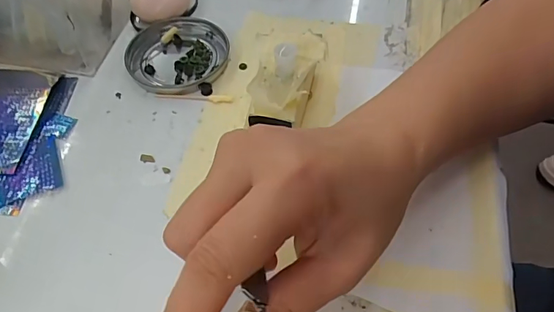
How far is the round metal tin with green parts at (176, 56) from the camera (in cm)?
33.8
